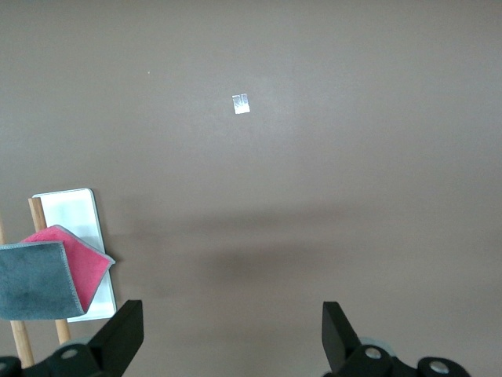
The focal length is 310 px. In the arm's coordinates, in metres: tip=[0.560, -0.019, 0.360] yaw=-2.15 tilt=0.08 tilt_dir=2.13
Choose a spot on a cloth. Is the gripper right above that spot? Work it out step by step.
Cloth: at (47, 271)
Spot straight below the gripper: (254, 194)
Offset right in the picture: about -0.293 m
Offset up in the picture: about -0.086 m
Picture right, in the arm's axes = (cos(yaw), sin(yaw)) = (cos(-2.15), sin(-2.15)) = (-0.547, -0.837)
Picture up, in the arm's axes = (-sin(yaw), cos(yaw)) = (0.837, -0.547)
Move = offset right * picture right + offset up * picture up = -0.293 * (-0.547, -0.837) + (-0.086) * (0.837, -0.547) = (0.088, 0.292) m
Goal = tip + move = (0.560, -0.019) + (0.088, 0.292) = (0.648, 0.273) m
Distance to move = sqrt(0.088^2 + 0.292^2) = 0.305 m
Lined up (within 0.02 m)? 0.305 >= 0.02, so no
